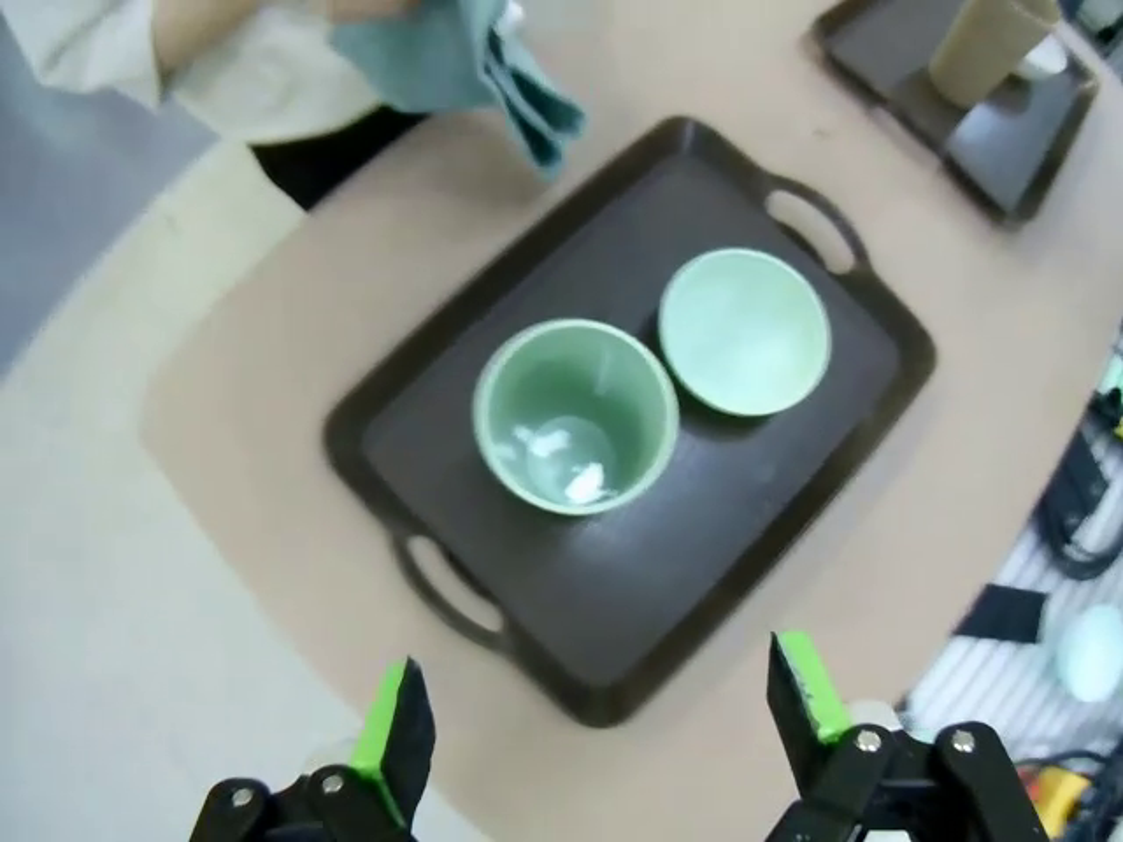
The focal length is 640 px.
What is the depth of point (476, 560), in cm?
42.8
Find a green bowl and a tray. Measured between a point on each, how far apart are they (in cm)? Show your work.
Green bowl: pixel (743, 320), depth ≈ 41.3 cm
Tray: pixel (606, 600), depth ≈ 42.4 cm
Difference in the image plane ≈ 21.1 cm
Depth difference = 42.4 - 41.3 = 1.1 cm
Total distance = sqrt(difference in the image plane^2 + depth difference^2) = sqrt(21.1^2 + 1.1^2) = 21.1 cm
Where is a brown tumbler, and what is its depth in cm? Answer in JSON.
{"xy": [995, 34], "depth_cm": 39.5}
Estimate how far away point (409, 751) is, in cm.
11.0
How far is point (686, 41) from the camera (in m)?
0.498
